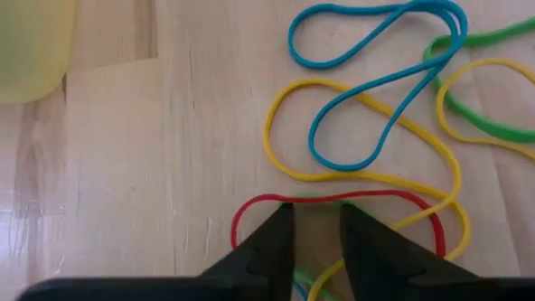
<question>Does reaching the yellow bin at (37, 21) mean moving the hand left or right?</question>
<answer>left</answer>
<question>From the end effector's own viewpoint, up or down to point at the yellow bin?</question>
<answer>up</answer>
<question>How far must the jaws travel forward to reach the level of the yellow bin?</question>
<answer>3.0 cm</answer>
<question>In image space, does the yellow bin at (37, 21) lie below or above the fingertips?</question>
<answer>above</answer>
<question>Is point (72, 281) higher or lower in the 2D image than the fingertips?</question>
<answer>lower</answer>
